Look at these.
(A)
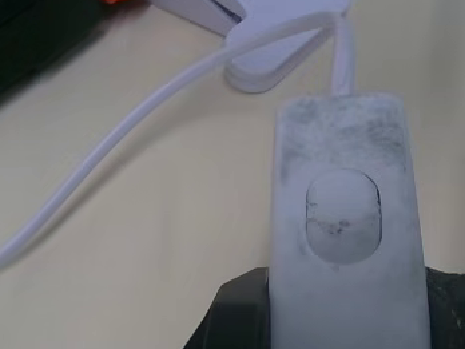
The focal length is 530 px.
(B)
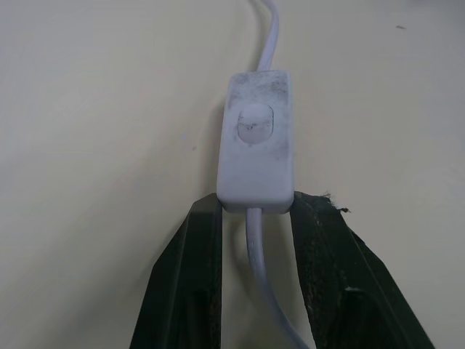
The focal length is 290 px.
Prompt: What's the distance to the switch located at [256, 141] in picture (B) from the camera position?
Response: ~9.2 cm

